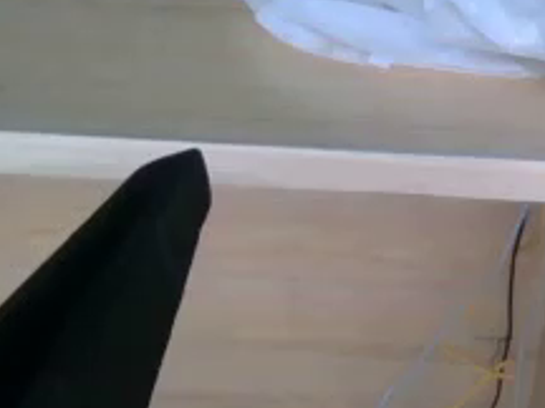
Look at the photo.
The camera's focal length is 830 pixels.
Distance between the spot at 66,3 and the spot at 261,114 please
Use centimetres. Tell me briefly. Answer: Somewhere around 14.1 centimeters.
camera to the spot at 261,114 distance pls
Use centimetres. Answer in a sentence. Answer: The camera is 33.6 centimeters from the spot at 261,114.
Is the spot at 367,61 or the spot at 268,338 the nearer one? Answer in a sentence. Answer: The spot at 367,61 is closer.
